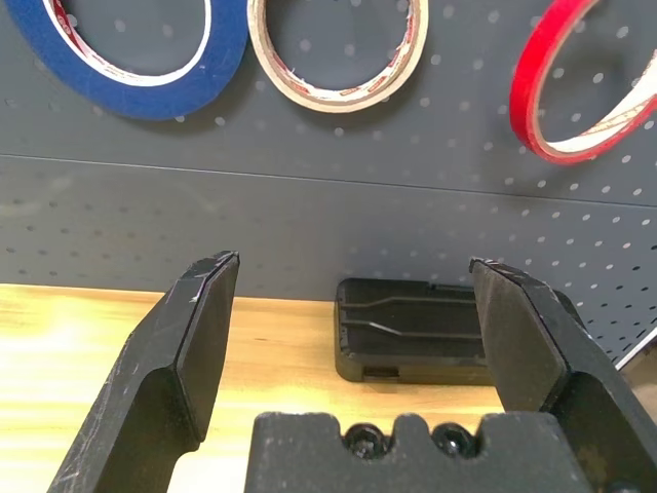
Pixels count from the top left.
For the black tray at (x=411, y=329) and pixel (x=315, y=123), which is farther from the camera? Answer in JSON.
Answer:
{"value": "black tray at (x=411, y=329)"}
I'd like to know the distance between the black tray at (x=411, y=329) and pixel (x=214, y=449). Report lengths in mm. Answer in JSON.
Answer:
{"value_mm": 162}
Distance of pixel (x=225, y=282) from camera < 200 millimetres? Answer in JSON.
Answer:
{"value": true}
